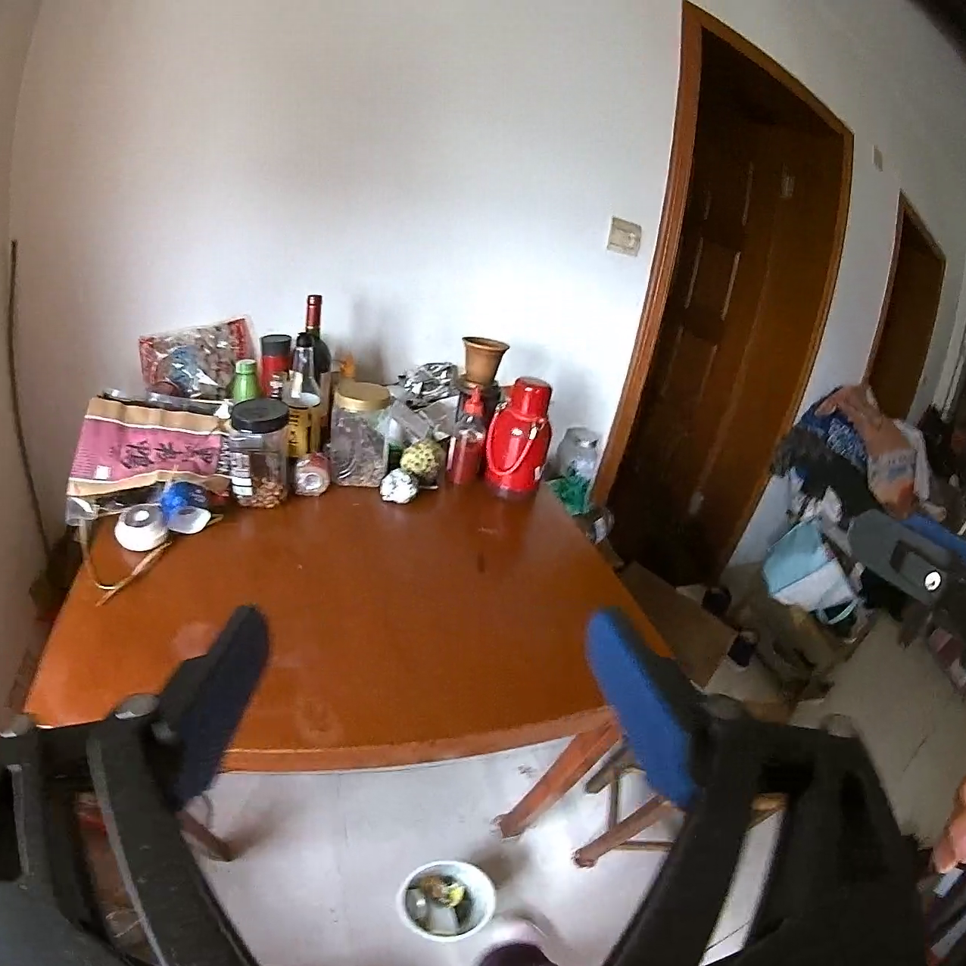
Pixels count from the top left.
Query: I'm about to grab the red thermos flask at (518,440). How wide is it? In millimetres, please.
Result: Approximately 105 mm
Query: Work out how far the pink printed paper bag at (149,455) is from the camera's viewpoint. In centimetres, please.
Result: Approximately 65.0 cm
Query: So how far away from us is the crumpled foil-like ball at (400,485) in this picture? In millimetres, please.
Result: Approximately 731 mm
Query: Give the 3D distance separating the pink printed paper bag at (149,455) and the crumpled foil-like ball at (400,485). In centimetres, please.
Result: Approximately 41.6 cm
